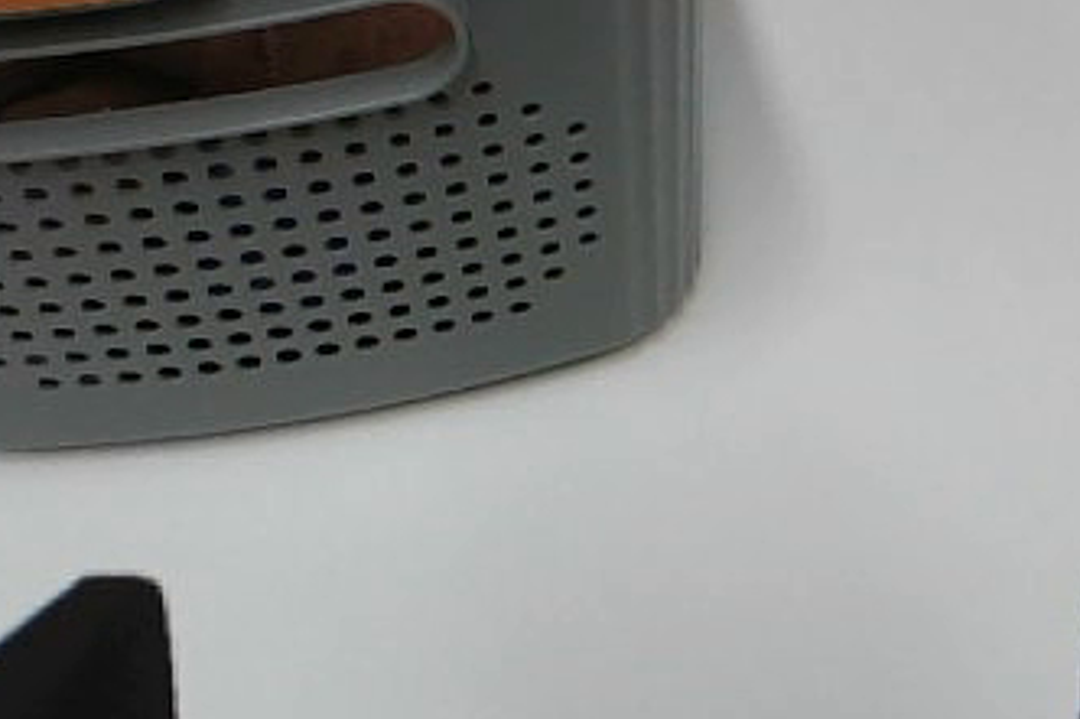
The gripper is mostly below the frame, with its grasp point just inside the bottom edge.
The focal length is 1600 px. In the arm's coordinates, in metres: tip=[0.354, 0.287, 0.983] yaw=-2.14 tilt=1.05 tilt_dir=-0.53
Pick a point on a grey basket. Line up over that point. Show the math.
Grey basket: at (310, 209)
Going straight down, the gripper lands: below the picture
Gap right in the picture ≈ -0.081 m
Gap up in the picture ≈ 0.200 m
Picture right, in the arm's axes = (cos(yaw), sin(yaw)) = (cos(-2.14), sin(-2.14)) = (-0.539, -0.842)
Picture up, in the arm's axes = (-sin(yaw), cos(yaw)) = (0.842, -0.539)
Move = gap right · picture right + gap up · picture up = -0.081 · (-0.539, -0.842) + 0.200 · (0.842, -0.539) = (0.212, -0.040) m
New position = tip + move = (0.354, 0.287) + (0.212, -0.040) = (0.566, 0.247) m
Length of the move = √(0.212² + (-0.040)²) = 0.216 m
Already lined up (within 0.02 m)? 0.216 ≥ 0.02, so no
